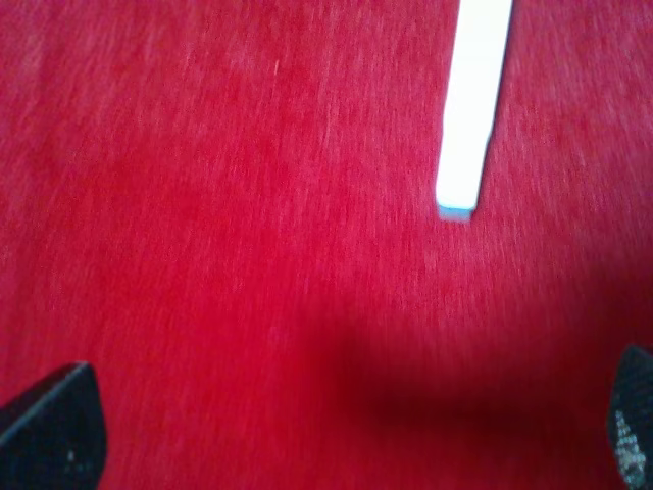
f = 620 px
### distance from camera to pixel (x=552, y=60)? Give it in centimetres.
18.2 centimetres

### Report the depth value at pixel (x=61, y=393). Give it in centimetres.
10.9 centimetres

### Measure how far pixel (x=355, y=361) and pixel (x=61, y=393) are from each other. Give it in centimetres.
10.9 centimetres

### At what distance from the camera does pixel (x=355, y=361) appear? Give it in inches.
8.0 inches

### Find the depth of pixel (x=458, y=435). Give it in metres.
0.204 metres

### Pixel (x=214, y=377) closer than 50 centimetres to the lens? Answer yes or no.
yes

